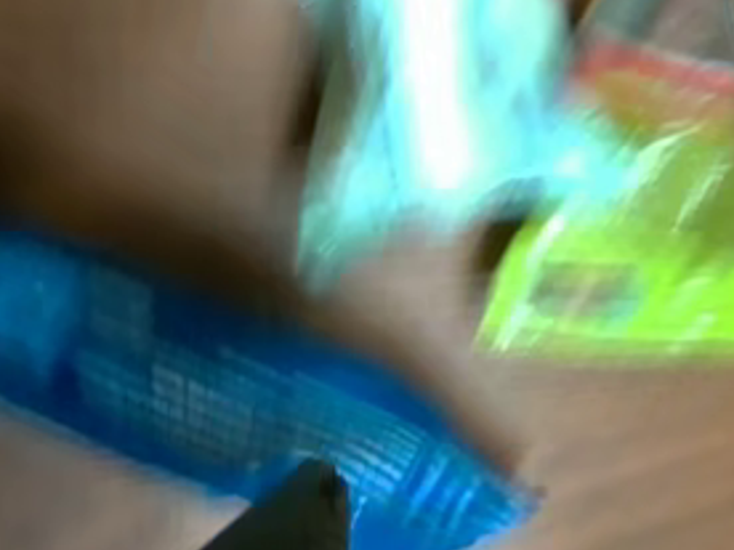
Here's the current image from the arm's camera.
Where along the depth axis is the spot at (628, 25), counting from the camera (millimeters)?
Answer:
199 mm
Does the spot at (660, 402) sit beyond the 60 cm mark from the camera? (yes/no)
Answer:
no
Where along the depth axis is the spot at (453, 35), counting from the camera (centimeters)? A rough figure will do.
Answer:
17 cm
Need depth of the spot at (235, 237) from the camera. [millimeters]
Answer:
236 mm
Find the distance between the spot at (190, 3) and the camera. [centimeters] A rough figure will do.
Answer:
21 cm
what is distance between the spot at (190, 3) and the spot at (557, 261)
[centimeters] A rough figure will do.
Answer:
11 cm
